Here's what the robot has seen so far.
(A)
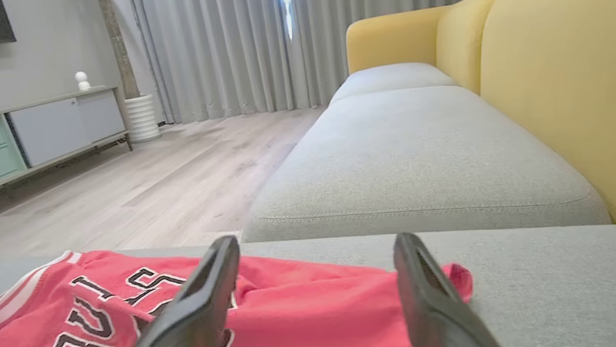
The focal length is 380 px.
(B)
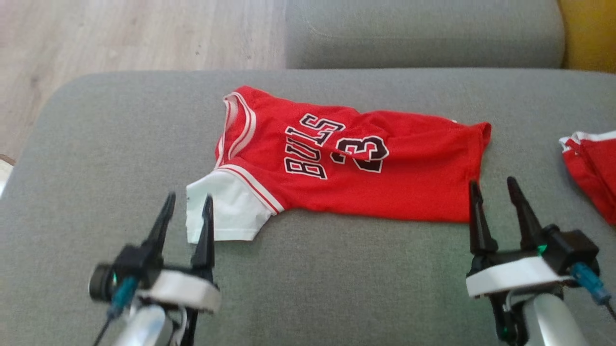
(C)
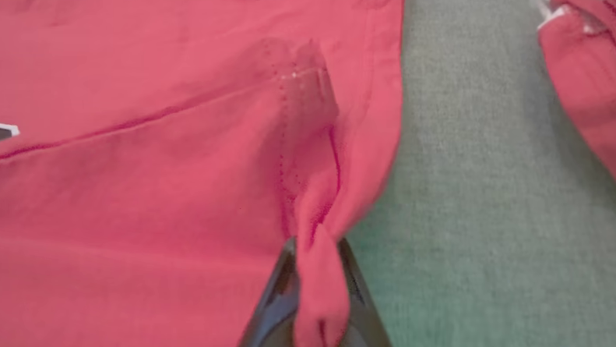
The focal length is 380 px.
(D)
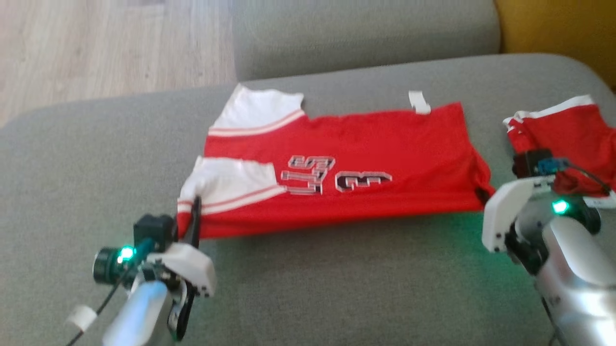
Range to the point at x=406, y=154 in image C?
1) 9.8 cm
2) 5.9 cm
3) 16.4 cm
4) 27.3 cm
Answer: 3)
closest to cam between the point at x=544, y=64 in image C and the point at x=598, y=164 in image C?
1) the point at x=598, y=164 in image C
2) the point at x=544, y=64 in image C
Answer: 1)
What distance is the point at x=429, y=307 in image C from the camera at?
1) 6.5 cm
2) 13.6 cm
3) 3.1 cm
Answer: 2)
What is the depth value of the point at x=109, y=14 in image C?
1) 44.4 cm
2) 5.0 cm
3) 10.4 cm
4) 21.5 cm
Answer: 4)
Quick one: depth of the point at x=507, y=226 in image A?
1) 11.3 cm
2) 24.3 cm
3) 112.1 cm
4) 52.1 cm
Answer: 4)
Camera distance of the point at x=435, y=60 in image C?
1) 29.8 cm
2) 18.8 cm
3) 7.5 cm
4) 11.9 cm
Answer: 2)
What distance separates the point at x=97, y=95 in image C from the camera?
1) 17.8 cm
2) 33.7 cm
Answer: 1)
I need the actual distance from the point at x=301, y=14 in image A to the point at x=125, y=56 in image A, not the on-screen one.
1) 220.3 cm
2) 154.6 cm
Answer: 2)
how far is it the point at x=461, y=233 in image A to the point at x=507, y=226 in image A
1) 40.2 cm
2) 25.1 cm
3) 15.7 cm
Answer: 3)
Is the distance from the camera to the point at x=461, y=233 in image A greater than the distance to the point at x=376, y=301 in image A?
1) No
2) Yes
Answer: 2)
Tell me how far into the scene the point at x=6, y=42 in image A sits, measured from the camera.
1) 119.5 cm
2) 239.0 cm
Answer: 2)
